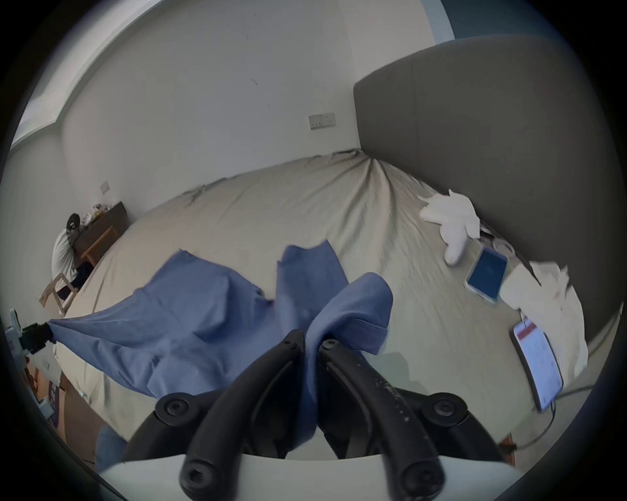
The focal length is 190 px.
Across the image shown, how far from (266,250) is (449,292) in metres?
0.382

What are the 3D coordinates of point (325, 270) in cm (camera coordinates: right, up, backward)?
(2.1, -3.4, -32.6)

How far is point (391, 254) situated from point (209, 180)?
142.2cm

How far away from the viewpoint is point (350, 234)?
41.1 cm

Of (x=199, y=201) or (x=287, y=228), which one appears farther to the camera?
(x=199, y=201)

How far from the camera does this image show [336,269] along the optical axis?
32.5 cm

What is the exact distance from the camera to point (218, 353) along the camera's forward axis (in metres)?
0.231

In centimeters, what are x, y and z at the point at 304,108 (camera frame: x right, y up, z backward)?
(-6.4, 95.4, -100.4)

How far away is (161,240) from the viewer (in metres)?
0.627

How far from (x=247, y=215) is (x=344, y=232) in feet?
1.170

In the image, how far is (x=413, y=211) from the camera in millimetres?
445

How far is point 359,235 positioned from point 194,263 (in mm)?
422

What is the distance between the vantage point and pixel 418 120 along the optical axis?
0.460 meters

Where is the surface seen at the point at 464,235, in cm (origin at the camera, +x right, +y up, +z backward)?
(31.1, 3.1, -30.1)

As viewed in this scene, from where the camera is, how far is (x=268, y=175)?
3.286 feet

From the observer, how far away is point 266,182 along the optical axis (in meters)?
0.870

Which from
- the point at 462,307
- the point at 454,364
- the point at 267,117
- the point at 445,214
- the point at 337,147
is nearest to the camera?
the point at 454,364

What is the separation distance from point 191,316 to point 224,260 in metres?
0.172

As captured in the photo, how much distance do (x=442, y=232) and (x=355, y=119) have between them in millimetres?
1128

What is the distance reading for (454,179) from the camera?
40.6 centimetres

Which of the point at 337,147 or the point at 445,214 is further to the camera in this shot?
the point at 337,147

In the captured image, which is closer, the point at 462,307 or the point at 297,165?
the point at 462,307

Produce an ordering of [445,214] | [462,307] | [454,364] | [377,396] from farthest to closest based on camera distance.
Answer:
1. [445,214]
2. [462,307]
3. [454,364]
4. [377,396]
